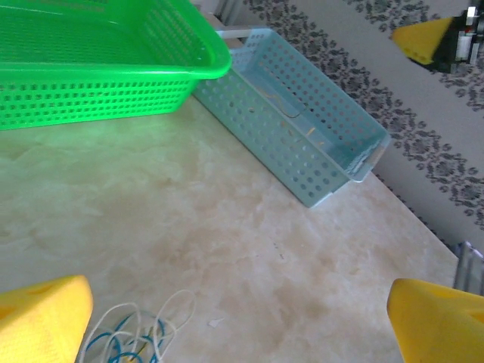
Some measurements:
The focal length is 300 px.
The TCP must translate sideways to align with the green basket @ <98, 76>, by 11.6cm left.
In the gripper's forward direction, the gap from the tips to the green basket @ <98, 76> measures 18.7cm.
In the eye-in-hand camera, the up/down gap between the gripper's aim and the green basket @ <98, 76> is 4.5cm up.
